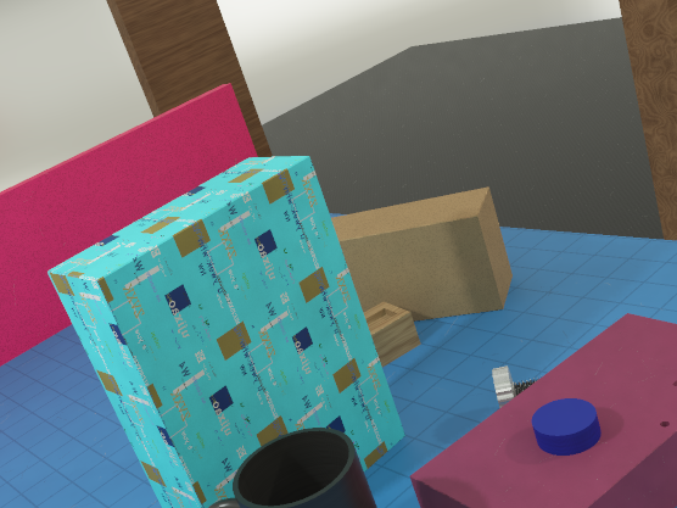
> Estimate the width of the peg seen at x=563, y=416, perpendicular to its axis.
36mm
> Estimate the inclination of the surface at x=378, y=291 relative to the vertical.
0 degrees
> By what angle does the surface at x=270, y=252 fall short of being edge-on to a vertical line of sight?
0 degrees
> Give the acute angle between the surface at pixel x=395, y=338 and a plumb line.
0 degrees
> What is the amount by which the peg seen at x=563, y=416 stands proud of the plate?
14mm
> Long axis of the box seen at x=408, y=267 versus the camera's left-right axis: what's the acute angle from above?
18 degrees
